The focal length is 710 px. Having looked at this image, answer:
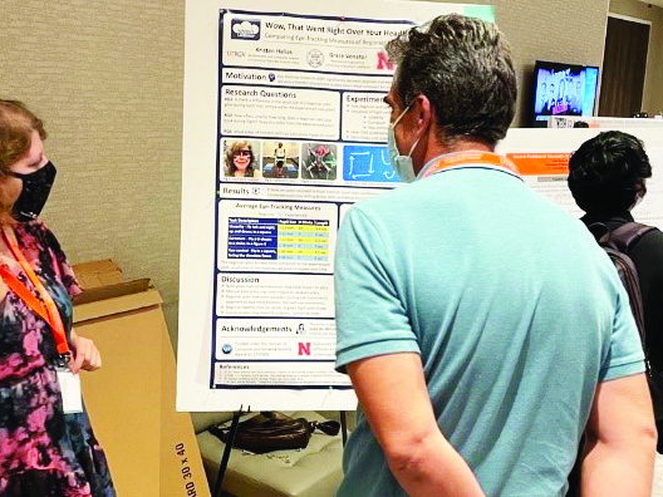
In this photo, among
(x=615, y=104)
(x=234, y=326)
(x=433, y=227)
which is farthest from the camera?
(x=615, y=104)

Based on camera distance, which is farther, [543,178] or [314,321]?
[543,178]

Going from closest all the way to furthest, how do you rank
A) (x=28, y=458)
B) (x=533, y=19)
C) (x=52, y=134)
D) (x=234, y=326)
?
1. (x=28, y=458)
2. (x=234, y=326)
3. (x=52, y=134)
4. (x=533, y=19)

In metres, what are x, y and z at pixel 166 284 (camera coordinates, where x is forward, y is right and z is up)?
(2.82, -0.66, -0.14)

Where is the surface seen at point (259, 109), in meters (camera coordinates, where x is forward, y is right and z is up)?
(1.81, -0.18, 0.35)

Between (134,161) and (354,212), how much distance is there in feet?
6.16

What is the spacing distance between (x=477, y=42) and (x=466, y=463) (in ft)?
1.80

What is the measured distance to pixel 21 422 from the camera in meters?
1.26

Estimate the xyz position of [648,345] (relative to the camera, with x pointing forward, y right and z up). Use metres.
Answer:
(2.13, 0.94, -0.29)

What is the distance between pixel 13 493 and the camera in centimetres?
126

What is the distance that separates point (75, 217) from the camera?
7.98 ft

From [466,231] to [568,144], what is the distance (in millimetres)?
1812

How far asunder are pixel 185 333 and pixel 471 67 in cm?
114

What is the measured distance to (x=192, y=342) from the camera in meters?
1.83

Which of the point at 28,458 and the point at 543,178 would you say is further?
the point at 543,178

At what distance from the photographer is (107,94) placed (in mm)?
2471

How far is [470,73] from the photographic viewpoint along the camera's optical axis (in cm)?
94

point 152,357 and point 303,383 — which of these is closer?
point 303,383

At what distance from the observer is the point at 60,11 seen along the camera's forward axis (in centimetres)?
230

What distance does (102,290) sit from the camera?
2245 millimetres

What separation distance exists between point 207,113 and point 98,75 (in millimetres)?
857

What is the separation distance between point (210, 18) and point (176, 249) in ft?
4.10

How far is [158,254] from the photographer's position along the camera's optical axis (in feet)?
9.04
